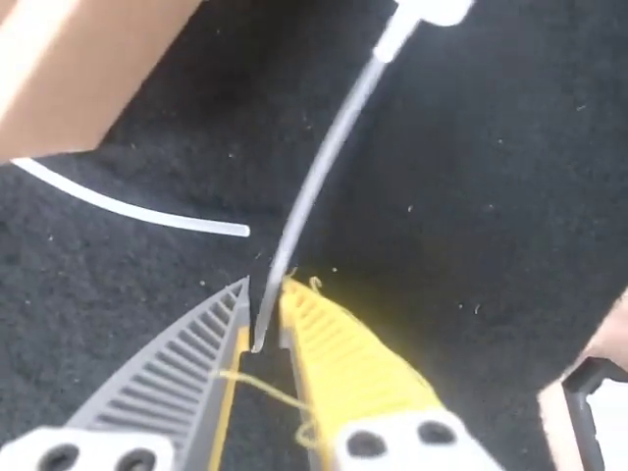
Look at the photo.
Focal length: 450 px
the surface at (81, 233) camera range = 13.7 cm
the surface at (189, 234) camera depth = 13.7 cm
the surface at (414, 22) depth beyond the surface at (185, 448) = 5.0 cm
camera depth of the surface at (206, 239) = 13.7 cm
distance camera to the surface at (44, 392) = 14.6 cm
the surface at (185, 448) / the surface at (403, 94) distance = 10.5 cm
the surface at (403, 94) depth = 12.9 cm
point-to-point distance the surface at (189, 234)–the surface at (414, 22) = 8.9 cm
